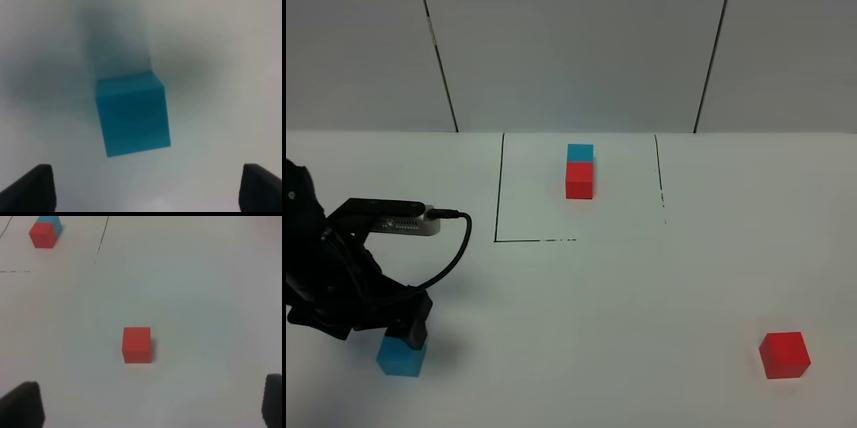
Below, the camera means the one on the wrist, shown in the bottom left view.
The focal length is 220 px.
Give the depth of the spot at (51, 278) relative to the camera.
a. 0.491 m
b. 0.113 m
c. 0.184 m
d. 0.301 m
a.
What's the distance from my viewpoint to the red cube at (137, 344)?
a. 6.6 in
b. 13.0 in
b.
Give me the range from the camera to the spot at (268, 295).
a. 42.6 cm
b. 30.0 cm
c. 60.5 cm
a.
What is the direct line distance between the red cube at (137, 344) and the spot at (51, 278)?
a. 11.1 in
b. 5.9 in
a.
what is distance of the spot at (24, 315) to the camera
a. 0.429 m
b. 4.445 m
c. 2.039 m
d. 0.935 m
a.
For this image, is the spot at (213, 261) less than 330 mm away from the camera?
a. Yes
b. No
b.
